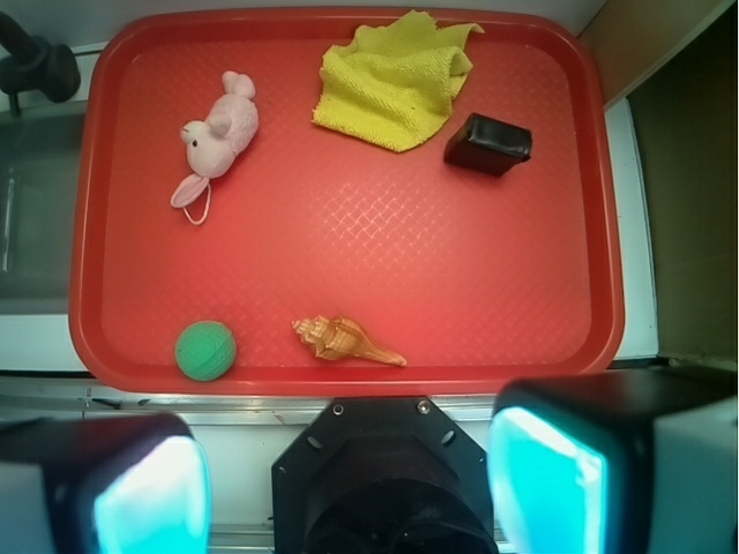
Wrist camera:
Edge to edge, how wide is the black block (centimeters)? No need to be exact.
6 cm

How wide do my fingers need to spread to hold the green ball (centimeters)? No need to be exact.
4 cm

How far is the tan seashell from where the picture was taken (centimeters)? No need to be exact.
26 cm

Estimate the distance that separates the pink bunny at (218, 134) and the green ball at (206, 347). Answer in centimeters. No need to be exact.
15 cm

